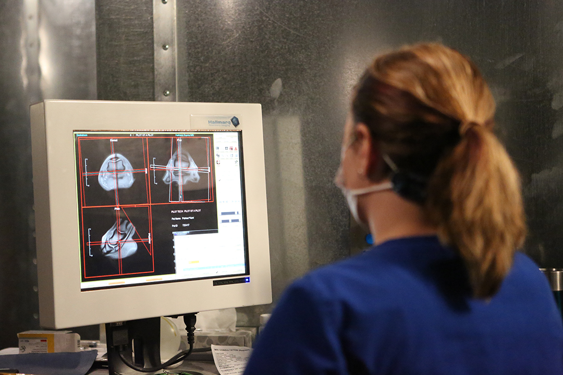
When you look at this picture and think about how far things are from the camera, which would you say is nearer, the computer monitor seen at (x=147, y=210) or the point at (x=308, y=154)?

It's the computer monitor seen at (x=147, y=210).

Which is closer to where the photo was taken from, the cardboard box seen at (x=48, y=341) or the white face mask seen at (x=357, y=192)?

That would be the white face mask.

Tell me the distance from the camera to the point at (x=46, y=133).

1.5 meters from the camera.

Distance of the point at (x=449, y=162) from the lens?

That's 1.0 meters.

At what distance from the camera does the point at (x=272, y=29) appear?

The depth is 2.0 meters.

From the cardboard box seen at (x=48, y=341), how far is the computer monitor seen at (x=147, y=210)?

About 0.4 meters apart.

